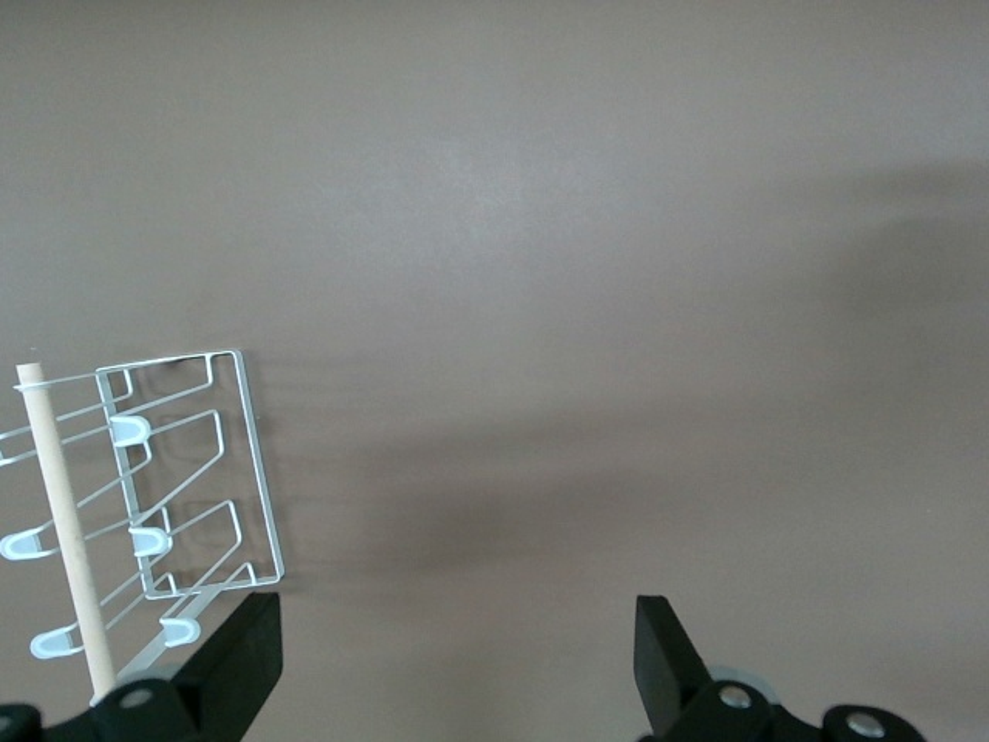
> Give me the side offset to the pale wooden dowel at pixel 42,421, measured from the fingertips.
Looks like 26.7 centimetres left.
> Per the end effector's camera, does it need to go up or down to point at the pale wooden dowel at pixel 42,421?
Up, as the camera sees it.
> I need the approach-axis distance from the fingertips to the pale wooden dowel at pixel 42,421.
Roughly 19.7 centimetres ahead of the tips.
